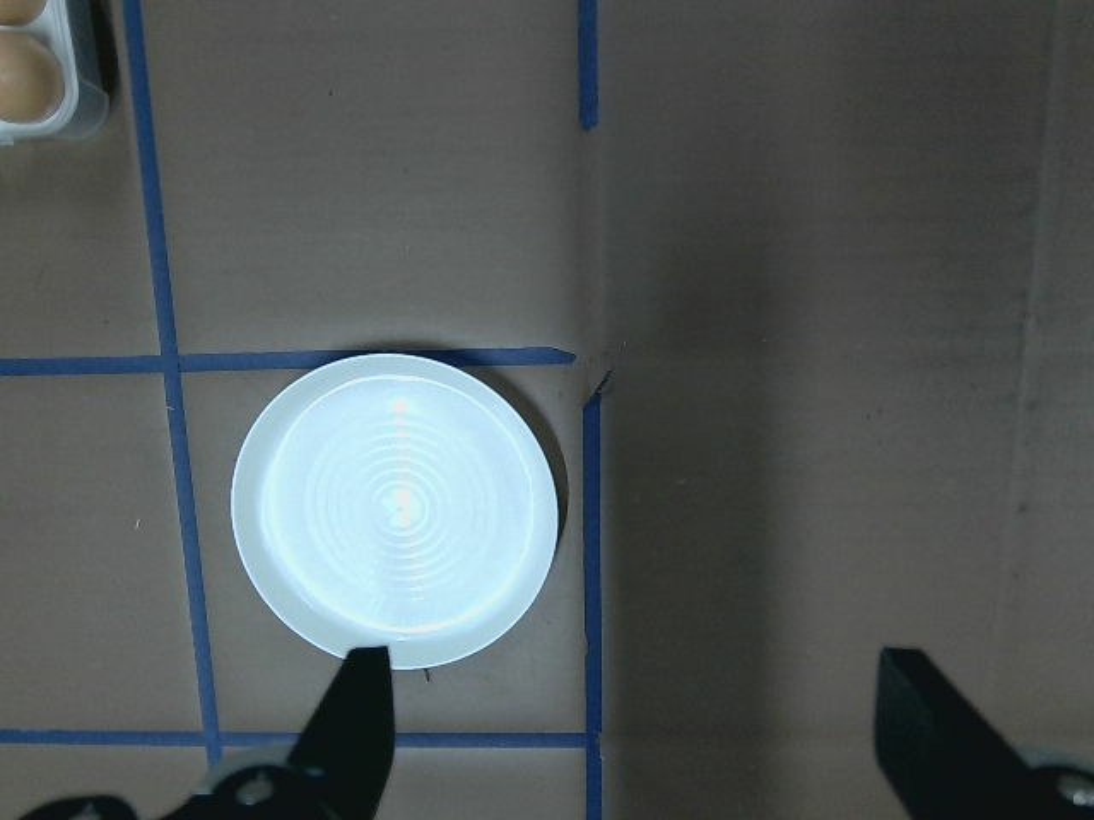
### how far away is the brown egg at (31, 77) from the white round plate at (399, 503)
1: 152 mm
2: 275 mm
2

